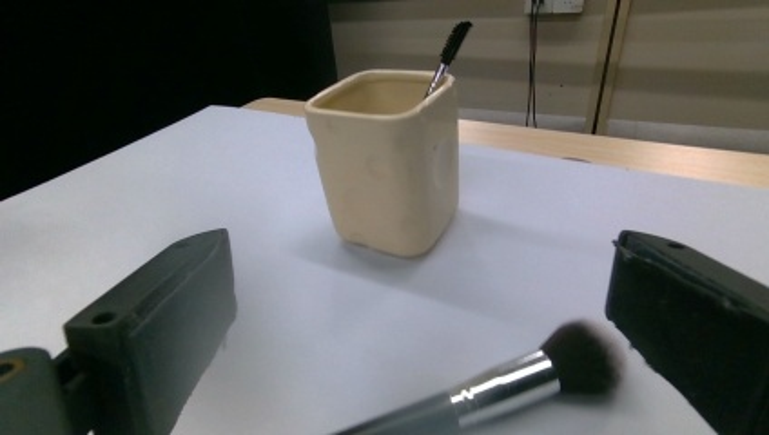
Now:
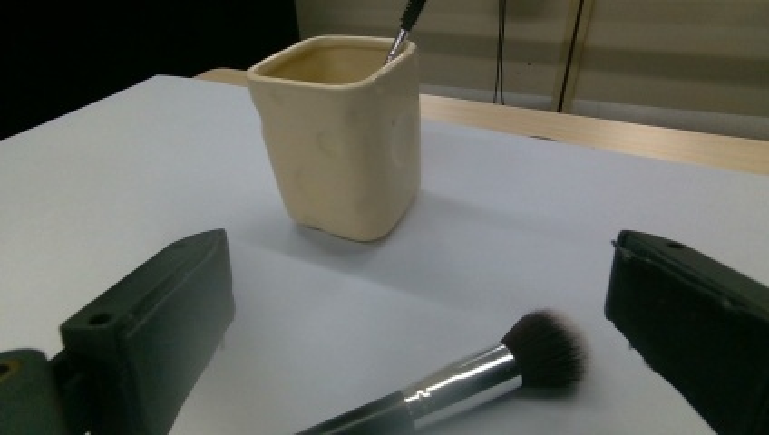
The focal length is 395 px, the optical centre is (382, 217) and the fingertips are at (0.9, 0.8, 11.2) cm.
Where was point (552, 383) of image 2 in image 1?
[589, 389]
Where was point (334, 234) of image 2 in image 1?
[379, 250]
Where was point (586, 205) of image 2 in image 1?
[620, 224]
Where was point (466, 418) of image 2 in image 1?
[509, 420]
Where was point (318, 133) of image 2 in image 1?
[367, 158]
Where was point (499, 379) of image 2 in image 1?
[537, 384]
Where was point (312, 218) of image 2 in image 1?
[359, 235]
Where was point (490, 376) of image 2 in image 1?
[530, 380]
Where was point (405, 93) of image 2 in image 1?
[446, 121]
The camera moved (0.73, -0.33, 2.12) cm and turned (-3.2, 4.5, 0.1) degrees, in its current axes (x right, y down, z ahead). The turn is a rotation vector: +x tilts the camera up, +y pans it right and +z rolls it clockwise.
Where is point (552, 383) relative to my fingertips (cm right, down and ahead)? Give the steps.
In image 1: (589, 389)
Lens distortion: small
Corrected for the turn = (589, 389) rotated by (3.2, -4.5, -0.1) degrees = (547, 357)
Parallax in y = 357 − 383 = -26 px
Pixels from centre = 357 − 217 = 140 px
Depth = (focal length × move down − pixels from centre × move ahead) ÷ parallax = (395 × (-0.33) − 140 × 2.12) ÷ (-26) = (-130.35 − 296.8) ÷ (-26) = -427.15 ÷ (-26) = 16.4 cm
Right of the camera = (x − centre x) × depth ÷ focal length = (552 − 382) × 16.4 ÷ 395 = 7.1 cm
Down from the camera = (y − centre y) × depth ÷ focal length = (383 − 217) × 16.4 ÷ 395 = 6.9 cm
Offset = (right, down, depth) − fingertips = (7.1, 6.9, 16.4) − (0.9, 0.8, 11.2) = (6.2, 6.1, 5.2) cm
Between the fingers? no
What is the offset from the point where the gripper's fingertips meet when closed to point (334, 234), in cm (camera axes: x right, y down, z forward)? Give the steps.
In image 1: (379, 250)
Lens distortion: small
Corrected for the turn = (379, 250) rotated by (3.2, -4.5, -0.1) degrees = (348, 228)
Parallax in x = 348 − 334 = 14 px
Pixels from centre = 348 − 382 = -34 px
Depth = (focal length × move right − pixels from centre × move ahead) ÷ parallax = (395 × 0.73 − (-34) × 2.12) ÷ 14 = (288.35 − (-72.08)) ÷ 14 = 360.43 ÷ 14 = 25.7 cm
Right of the camera = (x − centre x) × depth ÷ focal length = (334 − 382) × 25.7 ÷ 395 = -3.1 cm
Down from the camera = (y − centre y) × depth ÷ focal length = (234 − 217) × 25.7 ÷ 395 = 1.1 cm
Offset = (right, down, depth) − fingertips = (-3.1, 1.1, 25.7) − (0.9, 0.8, 11.2) = (-4.0, 0.3, 14.5) cm
Between the fingers? no
